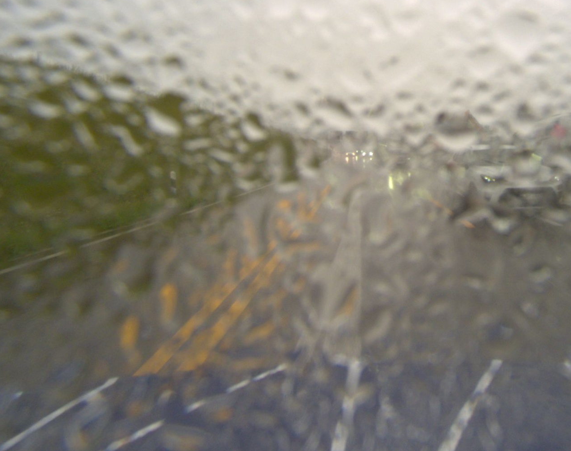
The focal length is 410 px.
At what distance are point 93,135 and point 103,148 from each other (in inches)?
61.4

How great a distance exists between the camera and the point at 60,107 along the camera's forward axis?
66.2 feet

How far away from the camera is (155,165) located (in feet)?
66.5

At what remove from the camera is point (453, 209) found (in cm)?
1001

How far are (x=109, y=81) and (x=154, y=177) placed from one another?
50.8ft

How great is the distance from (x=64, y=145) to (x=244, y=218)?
943 centimetres

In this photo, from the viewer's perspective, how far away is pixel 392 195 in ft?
44.7

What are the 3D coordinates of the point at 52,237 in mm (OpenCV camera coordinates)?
(-4358, 132, 9060)

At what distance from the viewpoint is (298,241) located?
789 cm

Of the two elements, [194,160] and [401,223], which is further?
[194,160]

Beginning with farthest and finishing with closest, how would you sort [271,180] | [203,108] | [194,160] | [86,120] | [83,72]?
1. [203,108]
2. [83,72]
3. [194,160]
4. [271,180]
5. [86,120]

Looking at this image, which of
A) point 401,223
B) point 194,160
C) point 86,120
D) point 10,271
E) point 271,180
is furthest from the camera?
point 194,160

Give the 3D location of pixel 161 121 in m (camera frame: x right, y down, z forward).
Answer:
(-8.16, -7.22, 29.20)

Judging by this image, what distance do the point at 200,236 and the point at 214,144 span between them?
951 inches

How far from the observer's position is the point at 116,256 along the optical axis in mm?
8025

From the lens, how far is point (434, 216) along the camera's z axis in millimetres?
9448

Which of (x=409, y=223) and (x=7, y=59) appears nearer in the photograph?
(x=409, y=223)

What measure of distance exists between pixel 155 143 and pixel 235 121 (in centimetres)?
3125

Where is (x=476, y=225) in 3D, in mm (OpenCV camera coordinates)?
(3982, 41, 7998)

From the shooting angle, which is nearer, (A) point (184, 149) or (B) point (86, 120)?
(B) point (86, 120)

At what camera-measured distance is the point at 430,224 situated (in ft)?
27.9

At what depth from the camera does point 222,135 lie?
119 feet

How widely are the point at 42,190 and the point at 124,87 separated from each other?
22.0 metres
